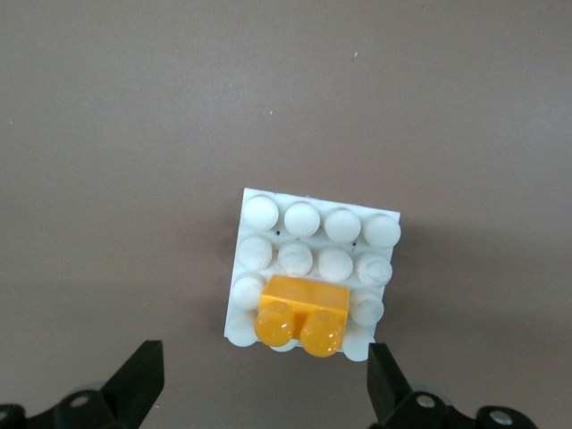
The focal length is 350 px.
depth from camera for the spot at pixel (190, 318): 0.297 m, roughly.
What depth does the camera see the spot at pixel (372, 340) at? Roughly 0.285 m.
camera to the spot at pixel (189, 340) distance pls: Close to 0.300 m.
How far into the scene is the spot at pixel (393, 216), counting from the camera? 0.286 m, roughly.
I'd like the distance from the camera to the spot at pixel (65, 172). Looks like 0.272 m.
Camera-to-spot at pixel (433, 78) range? It's roughly 0.271 m from the lens.
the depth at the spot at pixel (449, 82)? I'd estimate 0.272 m.
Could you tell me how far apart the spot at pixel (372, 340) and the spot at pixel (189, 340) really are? Straight line: 0.156 m.
